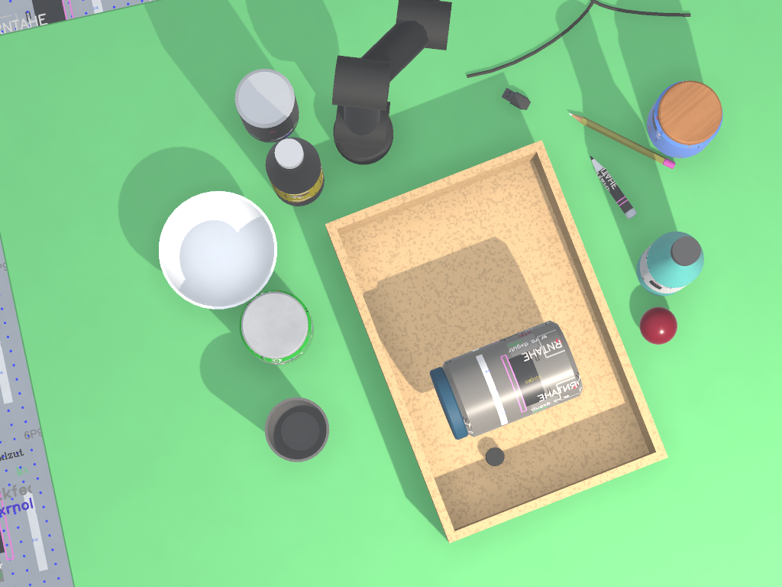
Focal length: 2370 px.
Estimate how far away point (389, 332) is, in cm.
271.2
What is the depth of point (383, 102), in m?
2.466
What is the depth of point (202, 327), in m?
2.716
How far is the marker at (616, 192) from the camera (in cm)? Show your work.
True size ≈ 8.5 cm
Endpoints: (590, 156), (633, 216)
Size in pixels = √((633 - 590)² + (216 - 156)²) = 74 px
Depth = focal length × true size / size in pixels = 2370 × 8.5 / 74 = 272.2 cm
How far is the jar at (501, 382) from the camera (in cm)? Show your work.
True size ≈ 15.3 cm
Endpoints: (441, 406), (572, 355)
Size in pixels = √((572 - 441)² + (406 - 355)²) = 141 px
Depth = focal length × true size / size in pixels = 2370 × 15.3 / 141 = 257.2 cm
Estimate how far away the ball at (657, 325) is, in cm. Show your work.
True size ≈ 4.2 cm
Endpoints: (650, 342), (666, 308)
Size in pixels = √((666 - 650)² + (342 - 308)²) = 38 px
Depth = focal length × true size / size in pixels = 2370 × 4.2 / 38 = 261.9 cm
